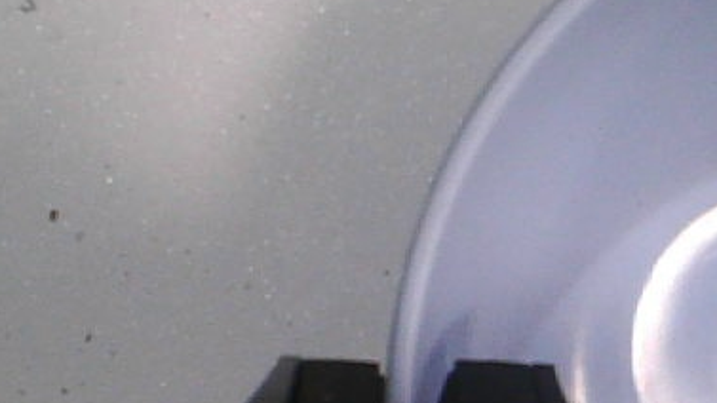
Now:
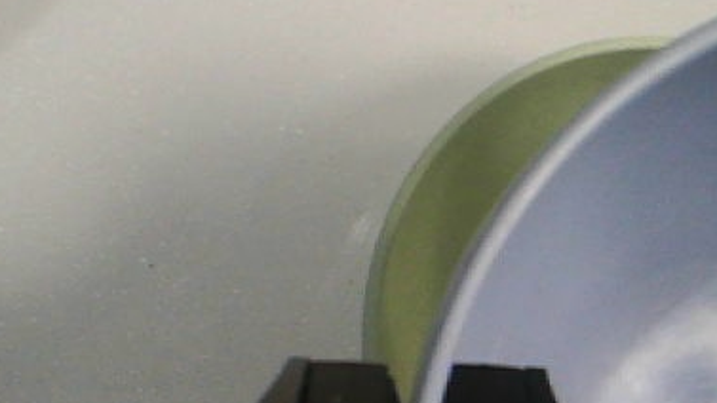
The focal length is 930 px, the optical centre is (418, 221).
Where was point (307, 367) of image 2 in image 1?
on the gripper
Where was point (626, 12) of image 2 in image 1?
out of view
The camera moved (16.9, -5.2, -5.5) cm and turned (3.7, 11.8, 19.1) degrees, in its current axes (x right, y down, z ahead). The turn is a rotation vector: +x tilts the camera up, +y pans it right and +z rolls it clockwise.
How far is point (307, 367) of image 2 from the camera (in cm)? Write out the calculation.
In image 1: it moves with the camera, so can't triangulate
Depth by eye: about 11.3 cm
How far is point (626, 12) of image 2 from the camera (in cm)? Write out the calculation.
In image 1: out of view, so can't triangulate
Depth by eye: about 27.2 cm
